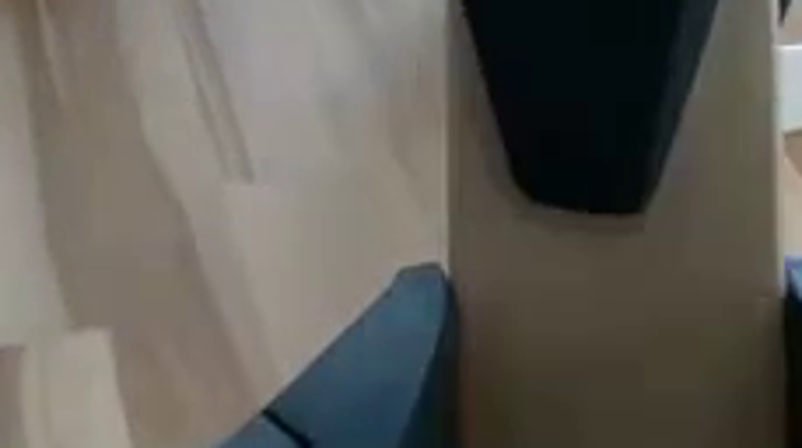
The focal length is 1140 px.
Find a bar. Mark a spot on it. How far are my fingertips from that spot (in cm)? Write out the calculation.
Where the fingertips would meet: pixel (608, 315), depth ≈ 10.9 cm
Bar: pixel (618, 376), depth ≈ 10.7 cm
Ahead = object depth − fingertip depth = 10.7 − 10.9 = -0.2 cm
Right of the fingertips ≈ 0.1 cm
Down from the fingertips ≈ 0.6 cm
Total distance = √(ahead² + right² + down²) = √((-0.2)² + 0.1² + 0.6²) = 0.6 cm
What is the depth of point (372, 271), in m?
0.374
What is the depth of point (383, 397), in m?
0.078
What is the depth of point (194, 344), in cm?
33.7
